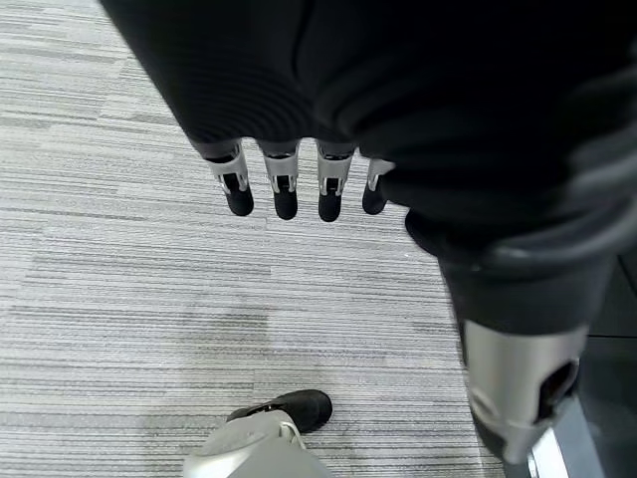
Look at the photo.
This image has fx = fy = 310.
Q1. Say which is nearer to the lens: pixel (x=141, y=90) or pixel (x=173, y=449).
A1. pixel (x=173, y=449)

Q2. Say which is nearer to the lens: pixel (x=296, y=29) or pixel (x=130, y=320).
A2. pixel (x=296, y=29)

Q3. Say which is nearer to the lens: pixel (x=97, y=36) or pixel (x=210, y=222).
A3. pixel (x=210, y=222)

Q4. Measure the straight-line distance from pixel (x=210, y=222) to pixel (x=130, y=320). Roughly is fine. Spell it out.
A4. twenty-six centimetres

